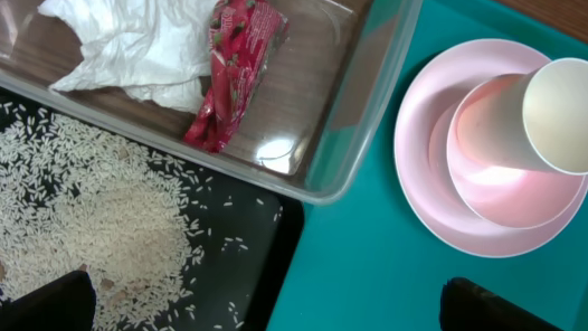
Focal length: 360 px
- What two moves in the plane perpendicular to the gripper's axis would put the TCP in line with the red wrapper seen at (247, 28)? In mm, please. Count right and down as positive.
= (-16, -44)
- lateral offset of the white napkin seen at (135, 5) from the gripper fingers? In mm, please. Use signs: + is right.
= -96
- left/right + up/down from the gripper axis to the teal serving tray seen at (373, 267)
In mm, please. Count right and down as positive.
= (91, 148)
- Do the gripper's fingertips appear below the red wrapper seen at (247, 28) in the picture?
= Yes.
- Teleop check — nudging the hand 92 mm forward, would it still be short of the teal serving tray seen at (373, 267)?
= Yes.
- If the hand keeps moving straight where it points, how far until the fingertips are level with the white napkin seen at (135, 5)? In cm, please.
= 21.2
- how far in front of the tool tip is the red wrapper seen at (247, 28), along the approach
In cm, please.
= 20.7
